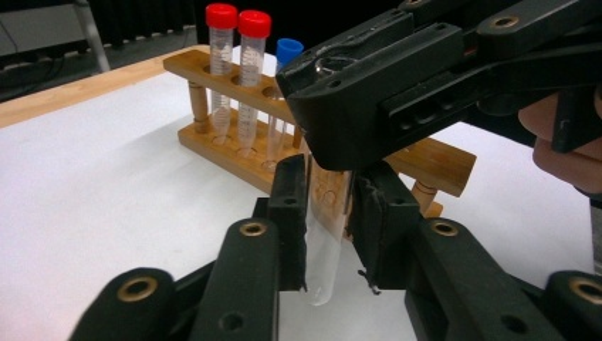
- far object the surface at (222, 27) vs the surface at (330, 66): the surface at (222, 27)
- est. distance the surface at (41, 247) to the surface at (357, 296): 214mm
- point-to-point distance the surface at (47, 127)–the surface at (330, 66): 346mm
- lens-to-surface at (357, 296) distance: 201mm
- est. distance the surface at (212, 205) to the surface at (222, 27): 133mm
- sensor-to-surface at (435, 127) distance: 78mm
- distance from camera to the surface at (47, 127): 307mm
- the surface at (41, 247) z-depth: 207mm
